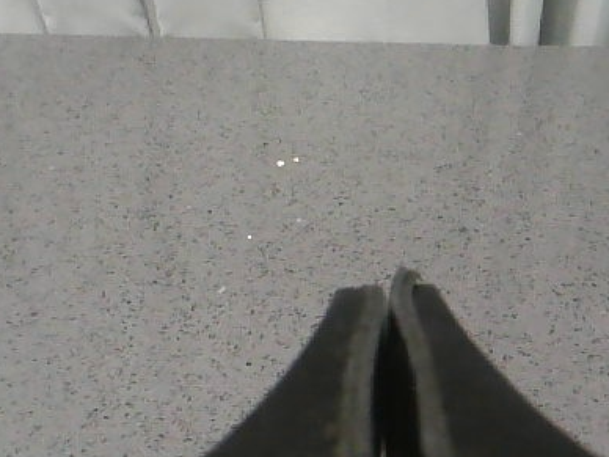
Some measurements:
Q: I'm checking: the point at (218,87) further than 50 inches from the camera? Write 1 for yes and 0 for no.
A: 0
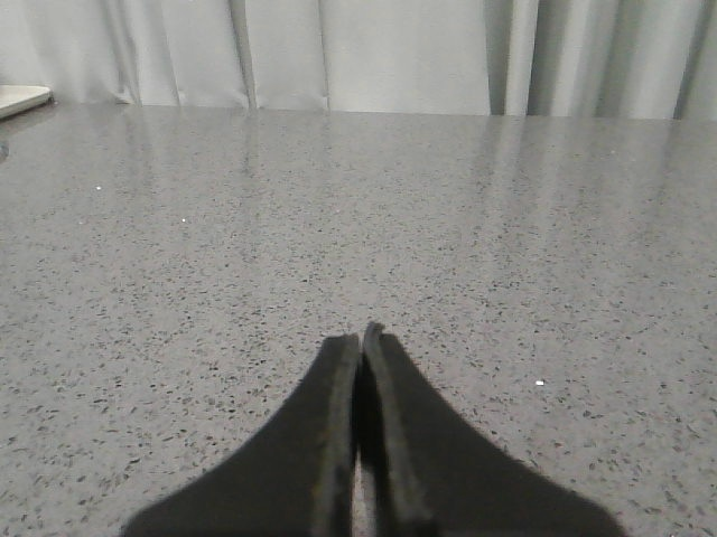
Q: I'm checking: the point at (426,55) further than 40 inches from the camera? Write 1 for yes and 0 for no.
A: 0
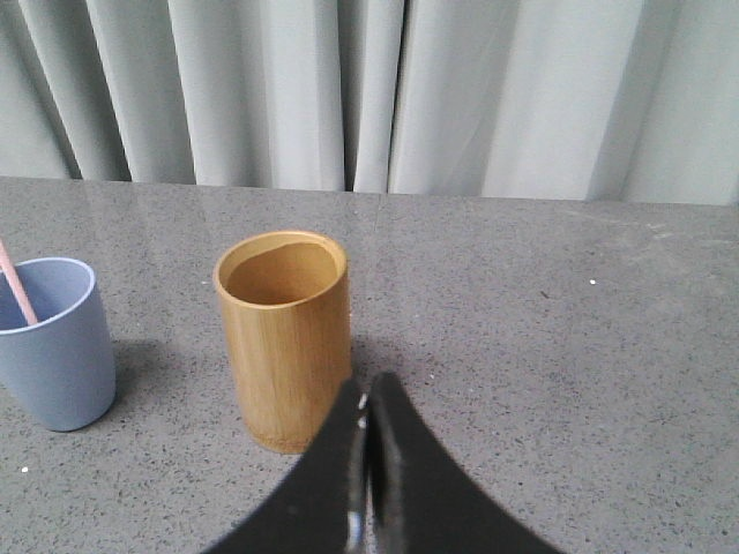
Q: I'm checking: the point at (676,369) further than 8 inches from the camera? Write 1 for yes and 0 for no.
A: 1
